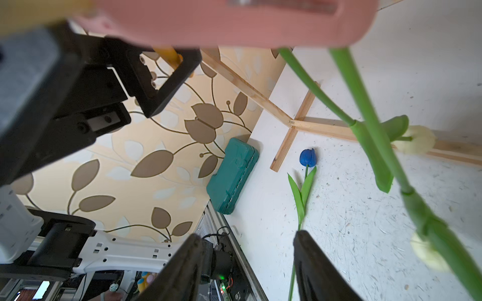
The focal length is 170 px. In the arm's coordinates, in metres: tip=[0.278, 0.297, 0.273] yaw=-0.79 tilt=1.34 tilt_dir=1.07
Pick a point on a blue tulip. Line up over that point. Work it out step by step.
Blue tulip: pixel (308, 182)
Spot straight below the gripper: (404, 283)
Offset right in the picture ≈ -0.084 m
Offset up in the picture ≈ 0.175 m
Picture right, in the arm's axes = (cos(yaw), sin(yaw)) = (cos(-0.79), sin(-0.79)) = (0.704, -0.710)
Picture up, in the arm's axes = (-sin(yaw), cos(yaw)) = (0.710, 0.704)
Move = offset right × picture right + offset up × picture up = -0.084 × (0.704, -0.710) + 0.175 × (0.710, 0.704) = (0.065, 0.183) m
Target = tip + move = (0.278, 0.297) + (0.065, 0.183) = (0.343, 0.480) m
Distance to move = √(0.065² + 0.183²) = 0.194 m
Already lined up (within 0.02 m)? 0.194 ≥ 0.02, so no
